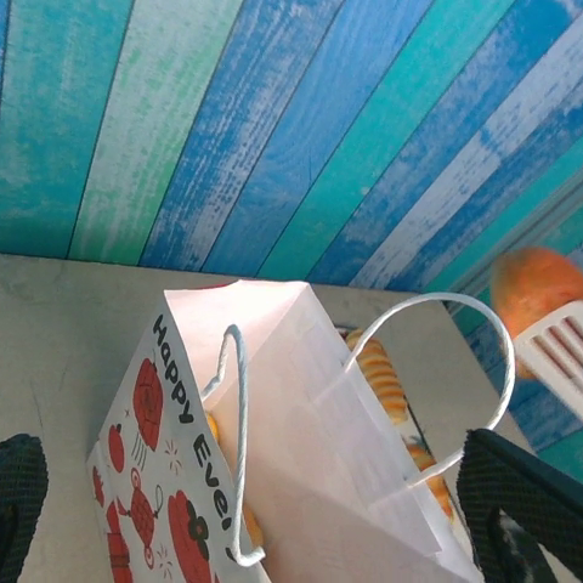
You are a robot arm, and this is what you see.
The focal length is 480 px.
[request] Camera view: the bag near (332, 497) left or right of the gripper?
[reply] right
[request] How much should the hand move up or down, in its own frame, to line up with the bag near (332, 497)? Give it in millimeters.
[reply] 199 millimeters down
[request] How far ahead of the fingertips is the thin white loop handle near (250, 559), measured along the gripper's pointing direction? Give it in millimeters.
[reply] 51 millimeters
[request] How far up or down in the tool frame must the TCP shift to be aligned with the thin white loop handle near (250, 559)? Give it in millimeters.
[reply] 111 millimeters down
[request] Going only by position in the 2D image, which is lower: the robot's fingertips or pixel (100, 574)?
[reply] pixel (100, 574)
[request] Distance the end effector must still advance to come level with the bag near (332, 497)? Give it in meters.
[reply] 0.154 meters
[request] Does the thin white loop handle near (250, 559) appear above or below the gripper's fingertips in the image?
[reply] below
